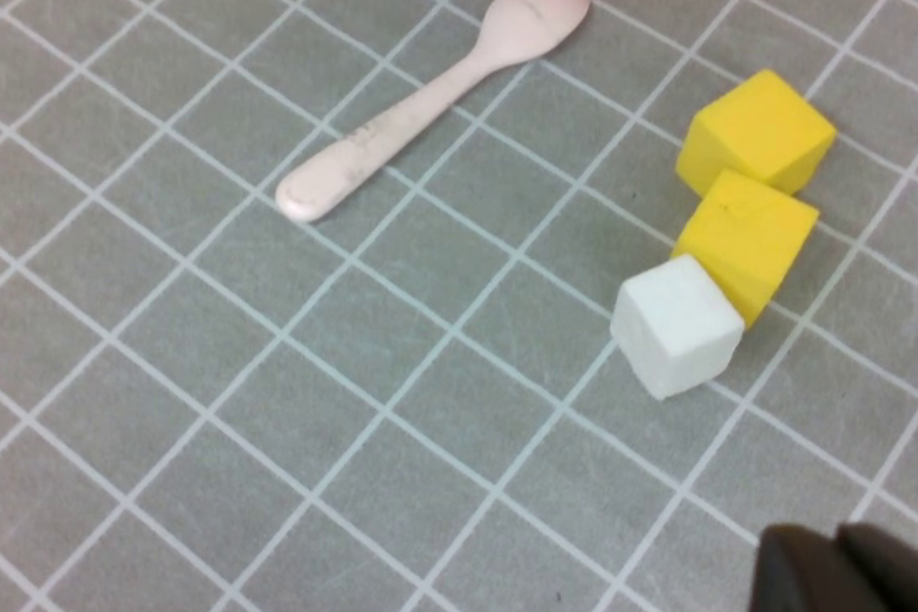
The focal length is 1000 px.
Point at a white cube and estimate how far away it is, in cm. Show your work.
Location: (675, 326)
Endpoints: (627, 357), (722, 294)
Apparent size = sqrt((722 - 627)^2 + (357 - 294)^2) = 114 px
Physical size: about 4.1 cm
Distance from the camera = focal length * physical size / apparent size = 1000 * 4.1 / 114 = 36.0 cm
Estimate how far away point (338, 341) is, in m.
0.367
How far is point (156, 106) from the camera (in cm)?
41.0
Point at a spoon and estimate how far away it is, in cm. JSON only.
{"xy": [533, 15], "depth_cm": 41.9}
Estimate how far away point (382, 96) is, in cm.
41.0
